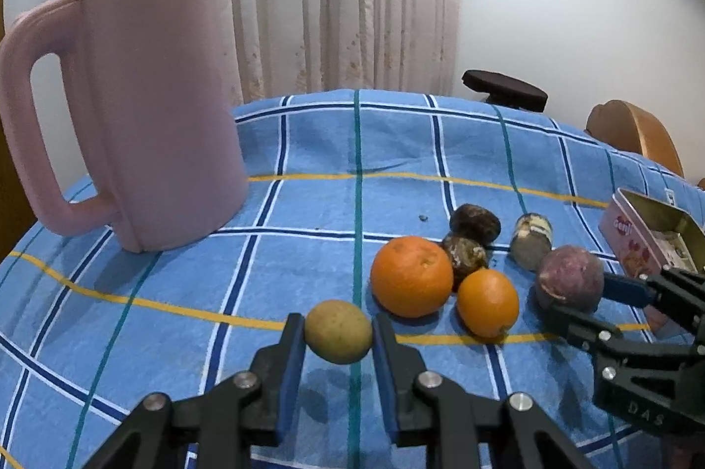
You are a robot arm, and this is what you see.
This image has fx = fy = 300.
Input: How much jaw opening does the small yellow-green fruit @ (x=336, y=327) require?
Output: about 2.5 centimeters
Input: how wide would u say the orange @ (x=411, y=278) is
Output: about 4.5 centimeters
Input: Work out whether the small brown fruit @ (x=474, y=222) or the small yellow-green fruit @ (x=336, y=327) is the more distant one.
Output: the small brown fruit
